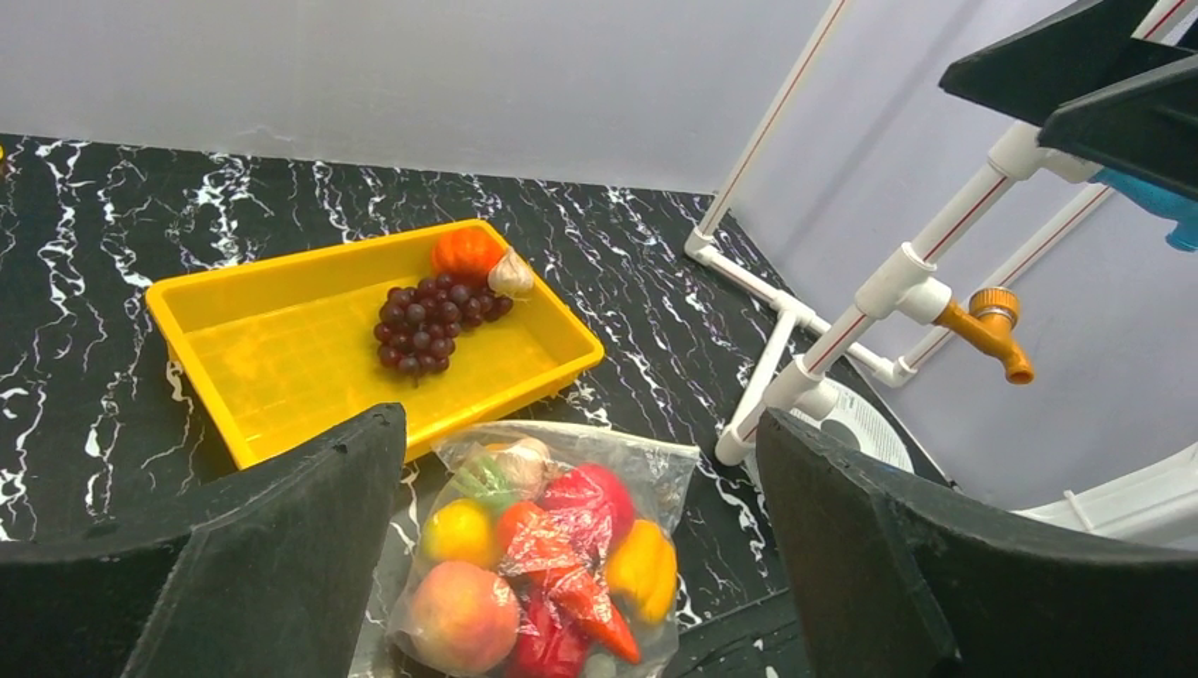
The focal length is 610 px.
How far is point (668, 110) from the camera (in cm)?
100.7
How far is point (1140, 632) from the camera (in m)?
0.050
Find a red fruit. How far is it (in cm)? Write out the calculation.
Position in the image: (588, 502)
Edges: (566, 474), (619, 542)
Apparent size = √((619 - 566)² + (542 - 474)²) = 86 px
Physical size ≈ 6.9 cm
Depth = focal length × physical size / apparent size = 610 × 6.9 / 86 = 48.9 cm
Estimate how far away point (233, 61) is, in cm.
69.4
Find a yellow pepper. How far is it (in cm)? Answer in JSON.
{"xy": [642, 564], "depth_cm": 49.9}
